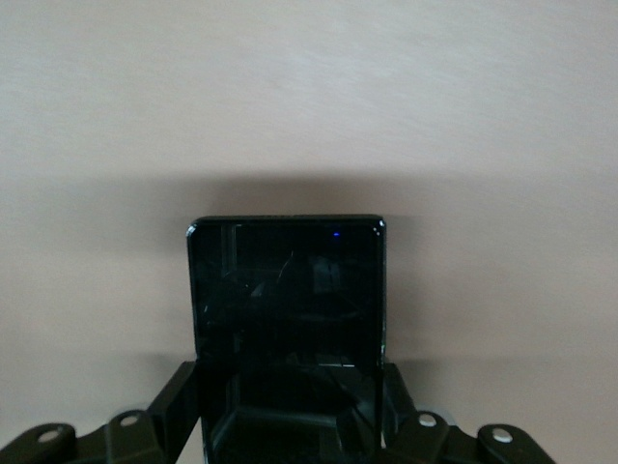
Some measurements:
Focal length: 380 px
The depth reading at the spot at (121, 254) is 146 mm.
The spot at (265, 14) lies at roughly 123 mm from the camera.
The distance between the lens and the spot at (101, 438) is 104 mm.
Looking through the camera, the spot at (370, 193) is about 135 mm away.
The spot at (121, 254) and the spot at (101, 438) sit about 67 mm from each other.
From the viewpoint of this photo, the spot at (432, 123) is 128 mm away.
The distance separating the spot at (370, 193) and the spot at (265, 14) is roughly 70 mm.
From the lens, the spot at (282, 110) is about 130 mm away.
